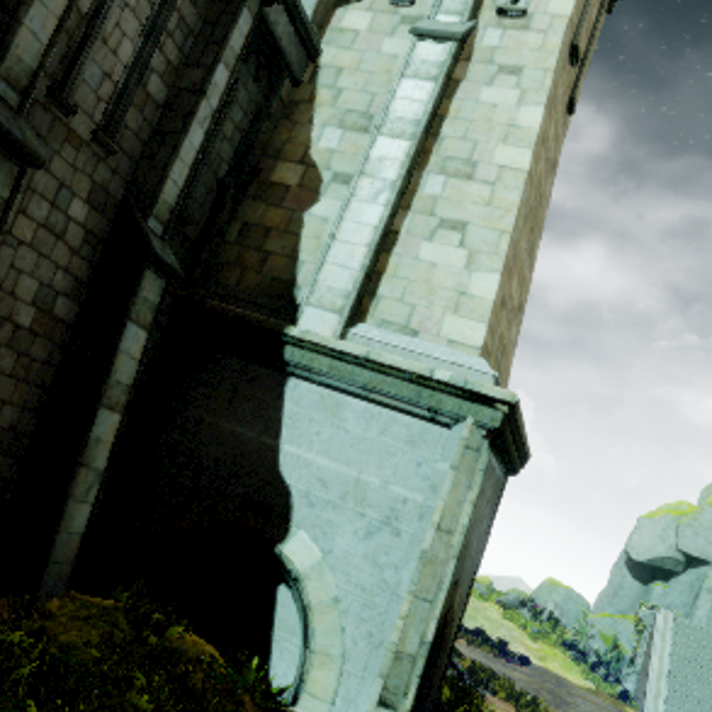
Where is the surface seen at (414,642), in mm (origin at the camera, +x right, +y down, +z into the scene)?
(657, 3565, 10188)

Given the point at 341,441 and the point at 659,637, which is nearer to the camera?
the point at 341,441

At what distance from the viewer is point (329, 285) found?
11474 millimetres

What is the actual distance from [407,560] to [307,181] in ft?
20.3

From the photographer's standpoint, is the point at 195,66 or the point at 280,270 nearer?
the point at 195,66

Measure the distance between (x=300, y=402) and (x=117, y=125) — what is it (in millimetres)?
4634

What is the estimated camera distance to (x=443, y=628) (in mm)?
13157

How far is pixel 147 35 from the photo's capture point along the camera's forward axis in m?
9.80

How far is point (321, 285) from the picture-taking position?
1149 centimetres

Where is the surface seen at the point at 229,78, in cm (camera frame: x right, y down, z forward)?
(-187, -403, 1087)

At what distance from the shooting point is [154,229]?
1026 centimetres

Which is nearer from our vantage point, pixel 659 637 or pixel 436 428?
pixel 436 428

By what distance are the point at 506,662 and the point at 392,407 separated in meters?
21.3

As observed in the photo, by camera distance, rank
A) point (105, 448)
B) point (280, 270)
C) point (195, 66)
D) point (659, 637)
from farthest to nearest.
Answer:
1. point (659, 637)
2. point (280, 270)
3. point (195, 66)
4. point (105, 448)

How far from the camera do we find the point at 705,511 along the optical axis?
4161 cm

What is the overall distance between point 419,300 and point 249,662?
18.0ft

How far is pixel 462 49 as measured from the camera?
1297 centimetres

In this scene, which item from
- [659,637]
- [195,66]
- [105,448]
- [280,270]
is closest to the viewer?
[105,448]

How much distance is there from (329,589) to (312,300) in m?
4.03

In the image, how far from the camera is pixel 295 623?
10911 millimetres

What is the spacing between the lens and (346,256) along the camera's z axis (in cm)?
1158

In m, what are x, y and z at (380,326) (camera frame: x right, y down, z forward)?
(0.29, -0.47, 11.63)

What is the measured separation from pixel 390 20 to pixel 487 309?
5806 mm
